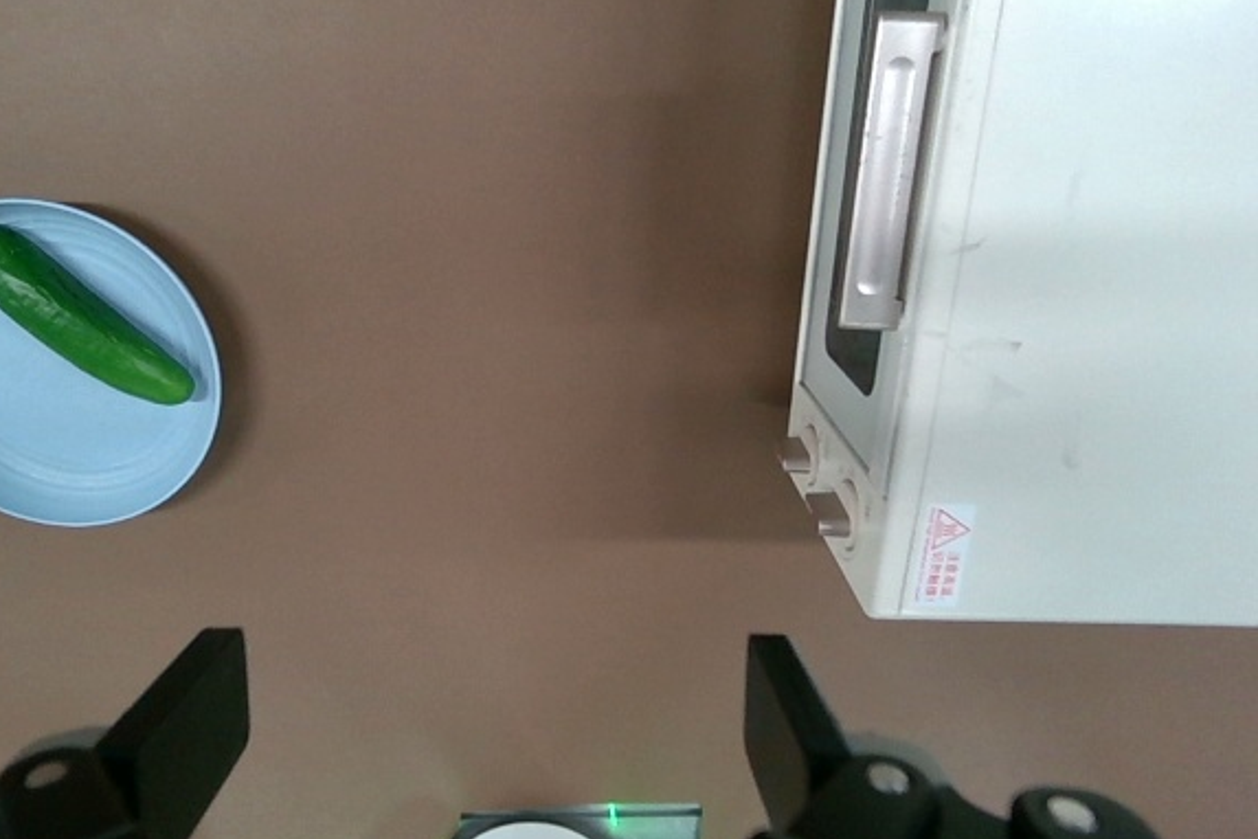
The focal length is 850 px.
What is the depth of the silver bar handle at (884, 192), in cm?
35.3
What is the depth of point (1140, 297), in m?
0.354
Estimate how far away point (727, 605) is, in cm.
63.9
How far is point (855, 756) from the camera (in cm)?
10.0
